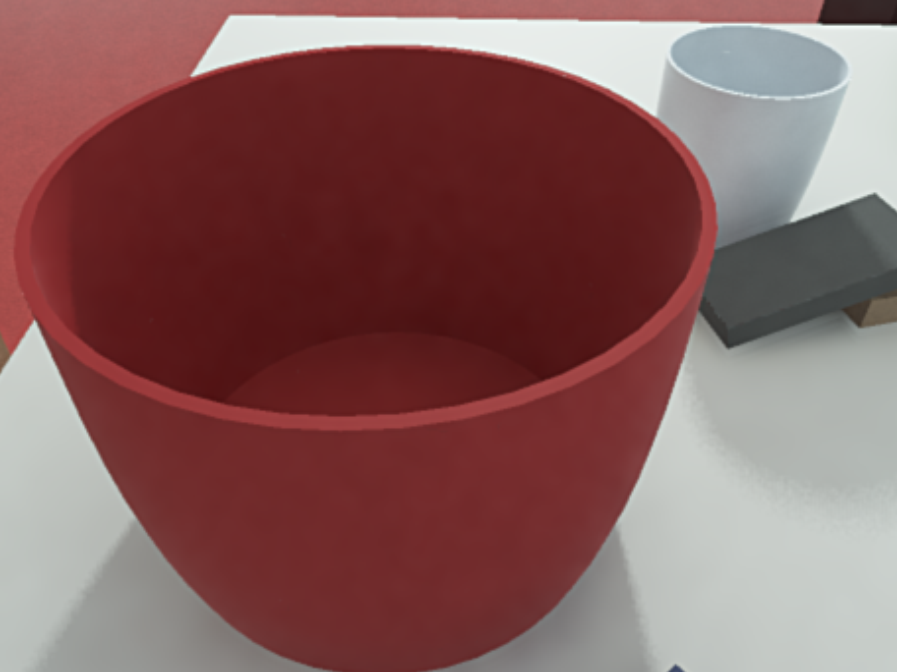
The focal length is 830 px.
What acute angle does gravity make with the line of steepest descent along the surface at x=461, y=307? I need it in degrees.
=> 12 degrees
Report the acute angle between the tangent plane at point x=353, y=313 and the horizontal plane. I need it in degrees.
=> 77 degrees
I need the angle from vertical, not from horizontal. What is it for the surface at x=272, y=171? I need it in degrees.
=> 2 degrees
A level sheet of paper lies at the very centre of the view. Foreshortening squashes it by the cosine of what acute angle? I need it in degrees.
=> 48 degrees
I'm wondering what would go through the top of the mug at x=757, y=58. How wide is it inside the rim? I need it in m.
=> 0.08 m
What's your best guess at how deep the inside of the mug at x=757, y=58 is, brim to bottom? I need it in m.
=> 0.09 m
